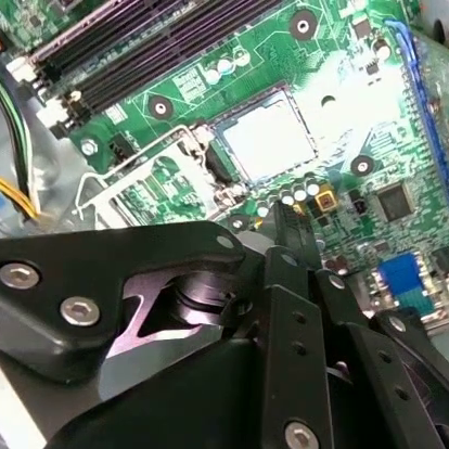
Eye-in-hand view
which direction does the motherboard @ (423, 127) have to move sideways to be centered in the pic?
Left.
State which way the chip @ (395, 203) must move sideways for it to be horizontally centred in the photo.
Left.
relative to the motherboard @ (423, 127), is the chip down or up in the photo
Down.
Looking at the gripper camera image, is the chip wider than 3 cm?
No.
